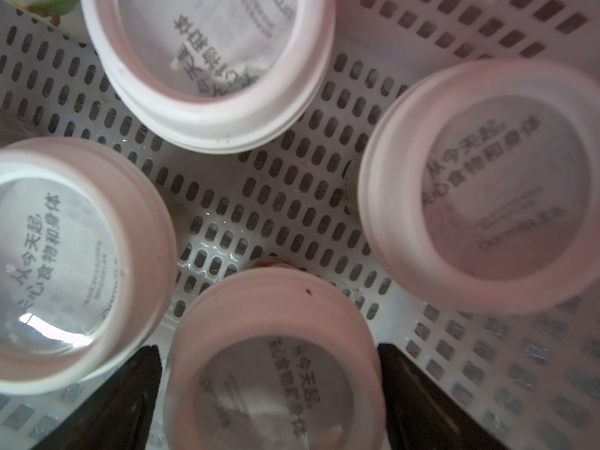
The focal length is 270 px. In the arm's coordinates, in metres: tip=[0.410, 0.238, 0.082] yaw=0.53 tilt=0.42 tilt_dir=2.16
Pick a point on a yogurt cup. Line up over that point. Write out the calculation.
Yogurt cup: pixel (279, 368)
Going straight down, the gripper lands at: (265, 362)
Error right in the image ≈ 0.005 m
Error up in the image ≈ 0.006 m, after correcting for the viewing angle (in raw pixels, the point is below the landing spot)
Image right, in the arm's axes = (cos(yaw), sin(yaw)) = (cos(0.53), sin(0.53)) = (0.863, 0.506)
Image up, in the arm's axes = (-sin(yaw), cos(yaw)) = (-0.506, 0.863)
Move = error right × image right + error up × image up = 0.005 × (0.863, 0.506) + 0.006 × (-0.506, 0.863) = (0.001, 0.008) m
Target = tip + move = (0.410, 0.238) + (0.001, 0.008) = (0.411, 0.246) m
Length of the move = √(0.001² + 0.008²) = 0.008 m
Lined up already (within 0.02 m)? 0.008 < 0.02, so yes
